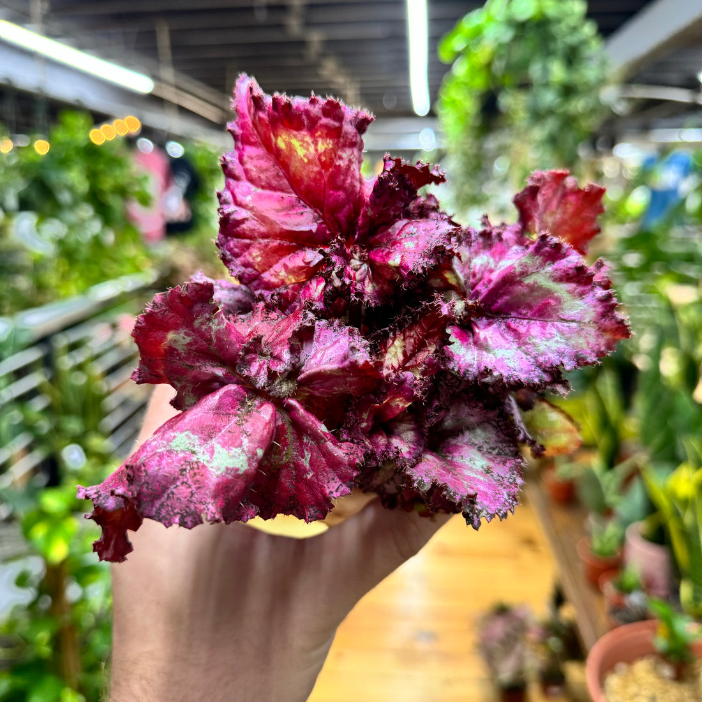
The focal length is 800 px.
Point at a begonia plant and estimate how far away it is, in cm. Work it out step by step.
Position in the image: (357, 337)
Endpoints: (79, 489), (597, 227)
Size in pixels = √((597 - 79)² + (489 - 227)²) = 580 px
Physical size ≈ 20.0 cm
Distance = focal length × physical size / size in pixels = 800 × 20.0 / 580 = 27.6 cm
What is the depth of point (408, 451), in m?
0.27
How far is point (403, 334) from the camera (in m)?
0.27
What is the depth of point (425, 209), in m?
0.28
